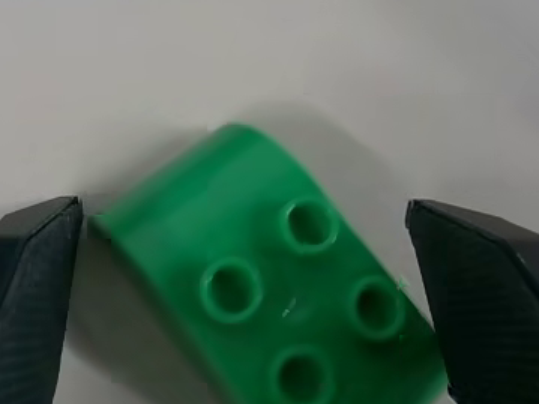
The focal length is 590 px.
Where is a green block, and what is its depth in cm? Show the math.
Position in the image: (305, 335)
Endpoints: (205, 369), (363, 245)
Size in pixels = √((363 - 205)² + (369 - 245)²) = 201 px
Physical size ≈ 3.2 cm
Distance = focal length · physical size / size in pixels = 590 · 3.2 / 201 = 9.4 cm
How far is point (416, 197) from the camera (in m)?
0.115
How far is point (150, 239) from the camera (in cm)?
9.1
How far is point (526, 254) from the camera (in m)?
0.072
